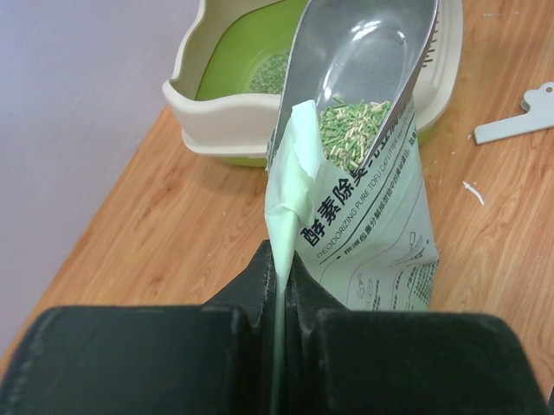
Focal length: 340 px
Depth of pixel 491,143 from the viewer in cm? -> 37.4 cm
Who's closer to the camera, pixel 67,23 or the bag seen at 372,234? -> The bag seen at 372,234
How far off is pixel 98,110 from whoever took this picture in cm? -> 59.8 cm
